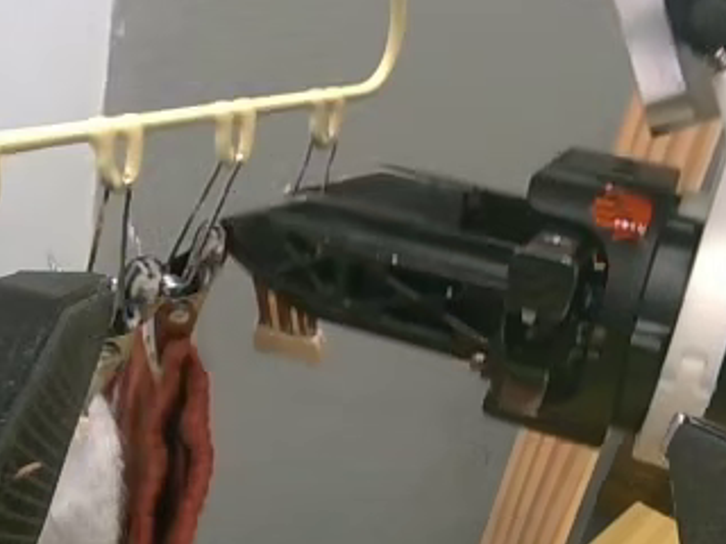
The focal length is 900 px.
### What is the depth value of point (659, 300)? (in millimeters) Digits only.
163

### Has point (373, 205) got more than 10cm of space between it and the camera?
yes

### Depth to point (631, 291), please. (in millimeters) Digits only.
163

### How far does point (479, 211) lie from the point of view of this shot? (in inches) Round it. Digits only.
7

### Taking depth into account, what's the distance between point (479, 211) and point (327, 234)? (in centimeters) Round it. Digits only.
3

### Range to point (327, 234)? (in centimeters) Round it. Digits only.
17

